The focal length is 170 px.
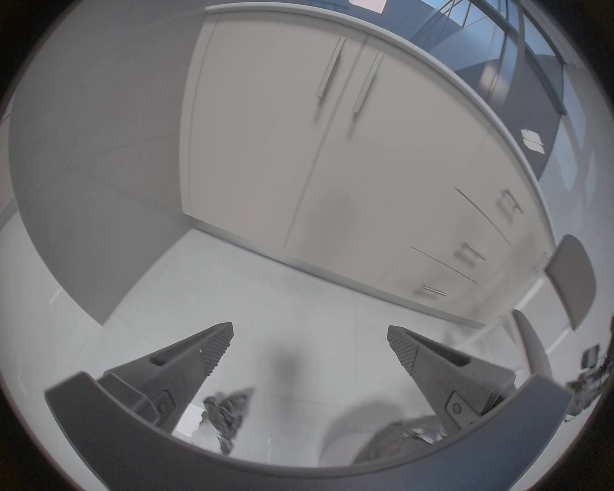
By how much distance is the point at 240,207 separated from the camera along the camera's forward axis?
0.495 m

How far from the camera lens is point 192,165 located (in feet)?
1.385

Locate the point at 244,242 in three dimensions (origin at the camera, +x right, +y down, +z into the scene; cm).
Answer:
(-26.4, -1.6, 66.3)

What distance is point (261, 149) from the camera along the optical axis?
0.380 meters

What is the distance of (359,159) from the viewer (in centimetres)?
36.2

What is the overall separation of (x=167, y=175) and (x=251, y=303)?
49.0 cm

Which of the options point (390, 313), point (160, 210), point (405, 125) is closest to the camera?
point (405, 125)

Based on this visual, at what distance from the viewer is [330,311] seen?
1.976 feet

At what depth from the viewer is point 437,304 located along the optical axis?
2.069 ft

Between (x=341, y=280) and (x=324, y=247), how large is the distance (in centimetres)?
23.8

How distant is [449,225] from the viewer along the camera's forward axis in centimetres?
41.0

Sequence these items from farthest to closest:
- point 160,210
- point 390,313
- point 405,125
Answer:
1. point 390,313
2. point 160,210
3. point 405,125

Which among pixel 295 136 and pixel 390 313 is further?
pixel 390 313

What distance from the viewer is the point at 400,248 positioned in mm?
493

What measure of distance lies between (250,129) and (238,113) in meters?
0.053

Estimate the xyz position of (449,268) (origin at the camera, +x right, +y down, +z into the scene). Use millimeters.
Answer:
(532, 84, 501)

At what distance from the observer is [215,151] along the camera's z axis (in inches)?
15.45

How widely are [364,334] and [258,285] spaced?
1.451 ft

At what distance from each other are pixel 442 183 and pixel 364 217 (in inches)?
9.47

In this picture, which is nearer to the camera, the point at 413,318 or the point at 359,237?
the point at 359,237

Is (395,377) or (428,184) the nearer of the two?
(428,184)

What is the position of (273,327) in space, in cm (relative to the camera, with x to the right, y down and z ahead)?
(-10.8, 25.7, 48.4)

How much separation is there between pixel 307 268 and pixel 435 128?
63.9 centimetres
